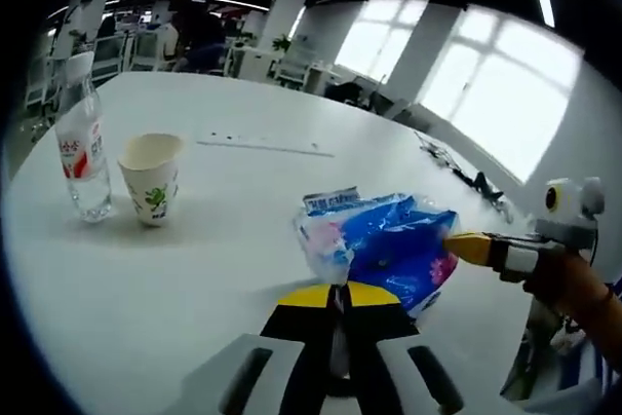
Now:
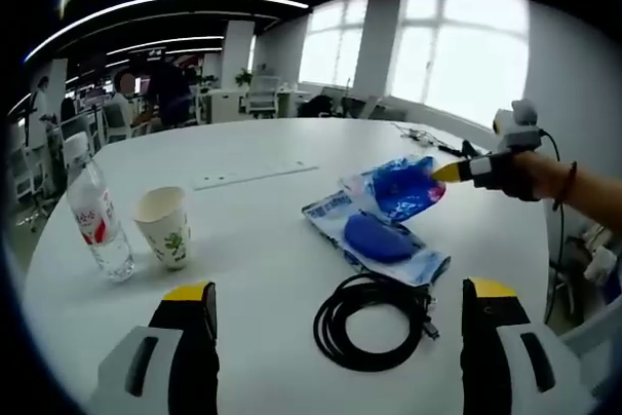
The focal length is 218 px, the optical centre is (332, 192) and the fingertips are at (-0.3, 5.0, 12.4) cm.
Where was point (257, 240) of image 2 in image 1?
[245, 217]
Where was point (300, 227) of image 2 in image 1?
[293, 218]
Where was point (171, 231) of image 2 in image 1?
[155, 186]
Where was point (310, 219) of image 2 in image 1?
[306, 214]
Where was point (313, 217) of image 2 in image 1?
[311, 211]
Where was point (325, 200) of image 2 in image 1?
[331, 194]
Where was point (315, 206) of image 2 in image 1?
[319, 198]
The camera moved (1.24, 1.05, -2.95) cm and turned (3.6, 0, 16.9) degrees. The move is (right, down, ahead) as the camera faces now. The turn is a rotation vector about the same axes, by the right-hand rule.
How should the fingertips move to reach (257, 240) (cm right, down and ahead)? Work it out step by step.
In image 1: (245, 217)
Lens distortion: small
Corrected for the turn = (245, 217) rotated by (-3.6, 0, -16.9) degrees = (257, 255)
Parallax in y = 255 - 240 = 15 px
Pixels from centre = 255 - 192 = 63 px
Depth = (focal length * move down - pixels from centre * move ahead) / parallax = (218 * 1.05 - 63 * (-2.95)) / 15 = (228.9 - (-185.85)) / 15 = 414.75 / 15 = 27.6 cm
Right of the camera: about -10.2 cm
Down from the camera: about 6.6 cm
From the fingertips = (right, down, depth) - fingertips = (-10.2, 6.6, 27.6) - (-0.3, 5.0, 12.4) = (-9.9, 1.6, 15.2) cm
Would the fingertips close on that exact spot? no
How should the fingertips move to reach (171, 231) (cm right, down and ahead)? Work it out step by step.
In image 1: (155, 186)
Lens distortion: too large to triangulate
Estimated depth: about 18.0 cm
Right of the camera: about -16.9 cm
Down from the camera: about 4.1 cm
From the fingertips = (right, down, depth) - fingertips = (-16.9, 4.1, 18.0) - (-0.3, 5.0, 12.4) = (-16.6, -0.9, 5.6) cm
Would the fingertips close on that exact spot? no
